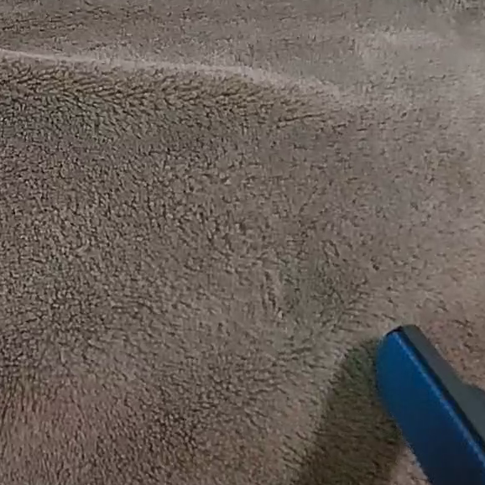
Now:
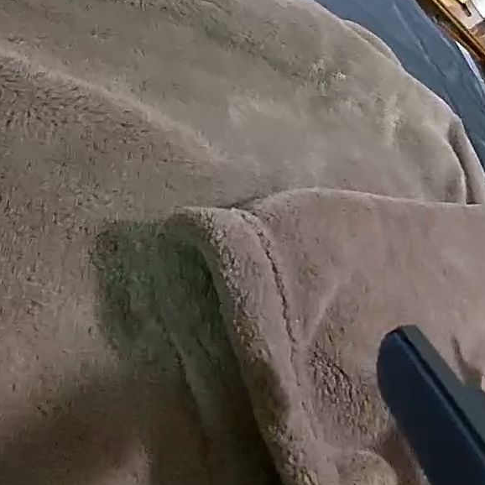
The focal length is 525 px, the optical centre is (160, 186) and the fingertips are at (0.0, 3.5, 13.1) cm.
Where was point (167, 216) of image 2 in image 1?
[302, 179]
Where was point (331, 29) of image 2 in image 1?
out of view
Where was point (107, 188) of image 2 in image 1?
[222, 165]
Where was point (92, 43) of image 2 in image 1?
[185, 27]
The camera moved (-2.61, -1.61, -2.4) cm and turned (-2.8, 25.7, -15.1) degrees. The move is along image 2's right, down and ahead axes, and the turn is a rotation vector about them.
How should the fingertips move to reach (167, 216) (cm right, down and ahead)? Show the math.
In image 1: (302, 179)
Lens distortion: small
With the camera's turn undone = (302, 179) rotated by (2.8, -25.7, 15.1) degrees = (65, 159)
Parallax in x = 65 − 167 = -102 px
Pixels from centre = 65 − 160 = -95 px
Depth = (focal length × move right − pixels from centre × move ahead) ÷ parallax = (525 × (-2.61) − (-95) × (-2.4)) ÷ (-102) = (-1370.25 − 228) ÷ (-102) = -1598.25 ÷ (-102) = 15.7 cm
Right of the camera = (x − centre x) × depth ÷ focal length = (167 − 160) × 15.7 ÷ 525 = 0.2 cm
Down from the camera = (y − centre y) × depth ÷ focal length = (216 − 186) × 15.7 ÷ 525 = 0.9 cm
From the fingertips = (right, down, depth) − fingertips = (0.2, 0.9, 15.7) − (0.0, 3.5, 13.1) = (0.2, -2.6, 2.6) cm
Would closing now pinch that exact spot? no
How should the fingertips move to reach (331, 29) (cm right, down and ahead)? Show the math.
In image 1: out of view, so can't triangulate
Depth ≈ 24.1 cm
Right of the camera ≈ 8.4 cm
Down from the camera ≈ -7.8 cm
From the fingertips = (right, down, depth) − fingertips = (8.4, -7.8, 24.1) − (0.0, 3.5, 13.1) = (8.4, -11.3, 11.0) cm
Would closing now pinch that exact spot? no
